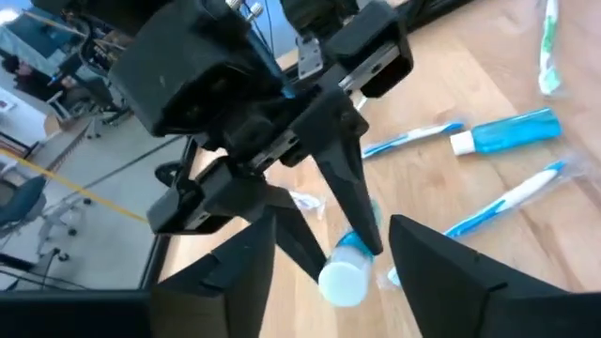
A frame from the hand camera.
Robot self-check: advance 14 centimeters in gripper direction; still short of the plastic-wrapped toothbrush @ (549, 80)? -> yes
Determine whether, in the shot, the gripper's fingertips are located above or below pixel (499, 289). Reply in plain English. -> In the shot, the gripper's fingertips are above pixel (499, 289).
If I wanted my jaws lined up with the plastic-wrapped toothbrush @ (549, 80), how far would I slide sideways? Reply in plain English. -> In the left-right direction, the plastic-wrapped toothbrush @ (549, 80) is displaced from the claw by 24.9 centimeters right.
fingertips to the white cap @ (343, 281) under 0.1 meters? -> yes
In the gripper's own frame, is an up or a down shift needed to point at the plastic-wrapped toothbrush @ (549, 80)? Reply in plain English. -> For pointing at the plastic-wrapped toothbrush @ (549, 80), the required vertical shift in gripper coordinates is up.
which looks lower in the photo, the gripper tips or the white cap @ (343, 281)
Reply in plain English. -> The white cap @ (343, 281) is lower in the photo.
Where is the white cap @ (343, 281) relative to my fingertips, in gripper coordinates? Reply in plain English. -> Using the gripper's own axes, the move from the fingertips to the white cap @ (343, 281) is 0.8 centimeters right, 4.0 centimeters down and 1.8 centimeters forward.
